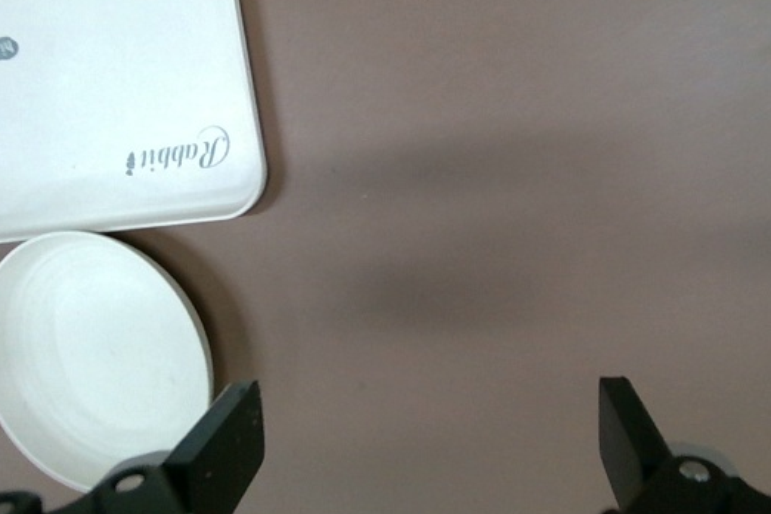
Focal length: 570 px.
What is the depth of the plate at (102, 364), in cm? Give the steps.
Physical size ≈ 18.0 cm
Opposite edges: (35, 240), (140, 454)
Size in pixels = sqrt((140 - 35)^2 + (454 - 240)^2) = 238 px
Distance from the camera = focal length * physical size / size in pixels = 570 * 18.0 / 238 = 43.1 cm
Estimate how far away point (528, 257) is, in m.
0.346
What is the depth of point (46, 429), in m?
0.447
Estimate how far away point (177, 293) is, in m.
0.393
